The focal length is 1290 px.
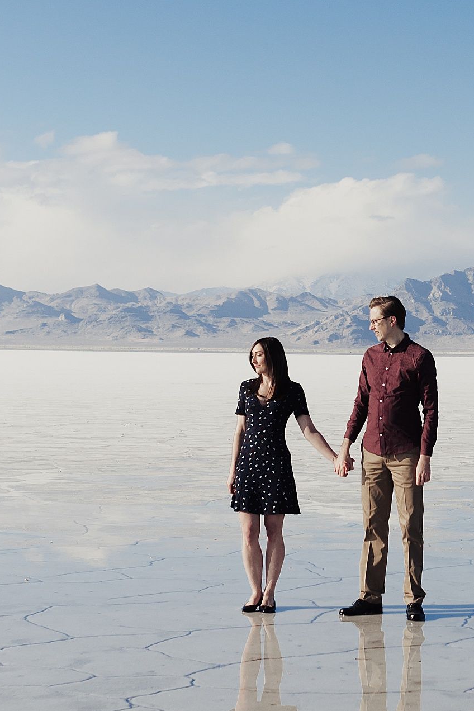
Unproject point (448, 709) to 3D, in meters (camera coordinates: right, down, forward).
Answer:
(0.74, 1.25, 4.48)

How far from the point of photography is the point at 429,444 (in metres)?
6.10

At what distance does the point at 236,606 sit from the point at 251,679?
4.68ft

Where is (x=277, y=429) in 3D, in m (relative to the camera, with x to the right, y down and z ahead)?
(0.20, 0.37, 6.33)

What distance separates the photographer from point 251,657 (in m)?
5.30

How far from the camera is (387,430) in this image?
248 inches

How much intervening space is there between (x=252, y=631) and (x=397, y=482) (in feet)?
3.54

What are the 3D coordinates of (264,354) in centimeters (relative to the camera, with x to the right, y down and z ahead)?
(14, 0, 641)

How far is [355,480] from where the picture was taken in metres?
12.2

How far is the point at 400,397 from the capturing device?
20.7 feet

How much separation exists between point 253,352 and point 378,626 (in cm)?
149

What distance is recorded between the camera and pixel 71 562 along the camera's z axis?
7.52 m

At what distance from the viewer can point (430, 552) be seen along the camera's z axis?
7961mm

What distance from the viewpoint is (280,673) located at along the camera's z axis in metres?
5.03

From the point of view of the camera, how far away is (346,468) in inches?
245
